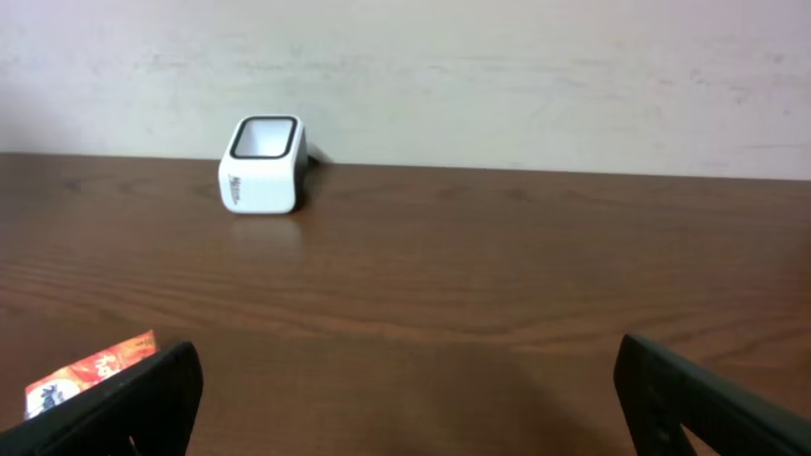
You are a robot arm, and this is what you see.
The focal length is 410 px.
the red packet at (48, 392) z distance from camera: 0.251 m.
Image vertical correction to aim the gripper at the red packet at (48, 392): Down.
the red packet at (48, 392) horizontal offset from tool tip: Left 0.218 m.
